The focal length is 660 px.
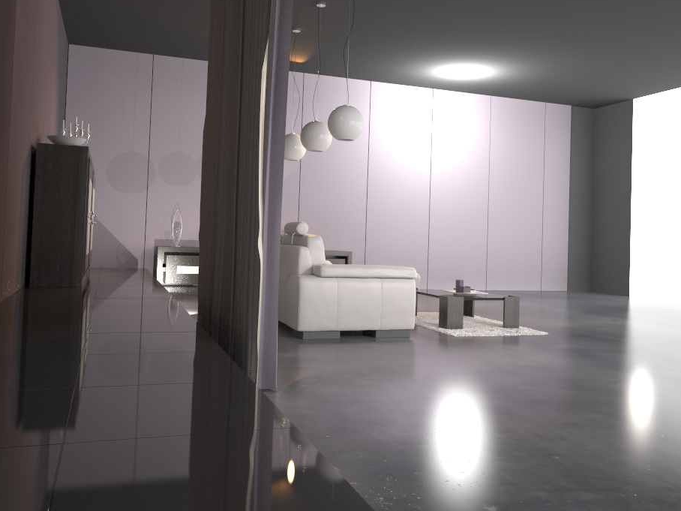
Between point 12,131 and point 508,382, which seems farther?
point 12,131

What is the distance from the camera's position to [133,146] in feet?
27.6

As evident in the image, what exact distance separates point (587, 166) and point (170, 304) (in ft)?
27.9

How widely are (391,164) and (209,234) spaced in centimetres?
583

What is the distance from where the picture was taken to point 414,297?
5088 mm

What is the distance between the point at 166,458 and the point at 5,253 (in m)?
3.19

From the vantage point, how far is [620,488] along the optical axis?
81.8 inches

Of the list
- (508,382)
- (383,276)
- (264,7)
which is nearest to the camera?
(264,7)

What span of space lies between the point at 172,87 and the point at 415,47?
10.5 ft

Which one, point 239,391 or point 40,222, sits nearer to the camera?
point 239,391

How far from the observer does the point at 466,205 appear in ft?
32.8

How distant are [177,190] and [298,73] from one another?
2.30m

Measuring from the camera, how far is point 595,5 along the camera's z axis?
238 inches

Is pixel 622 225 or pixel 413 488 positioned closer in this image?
pixel 413 488

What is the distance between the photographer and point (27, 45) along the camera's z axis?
447cm

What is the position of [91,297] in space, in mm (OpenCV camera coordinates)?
(-1612, 269, 4364)

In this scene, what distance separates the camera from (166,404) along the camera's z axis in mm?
1755

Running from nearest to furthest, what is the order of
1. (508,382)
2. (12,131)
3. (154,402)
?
(154,402) → (508,382) → (12,131)

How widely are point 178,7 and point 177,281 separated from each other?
3272 millimetres

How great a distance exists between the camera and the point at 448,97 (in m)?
9.82

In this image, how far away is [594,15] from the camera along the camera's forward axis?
249 inches

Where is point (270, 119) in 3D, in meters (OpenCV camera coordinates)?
(-0.33, -0.65, 3.13)

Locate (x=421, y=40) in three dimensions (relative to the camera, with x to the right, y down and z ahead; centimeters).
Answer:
(91, -243, 736)
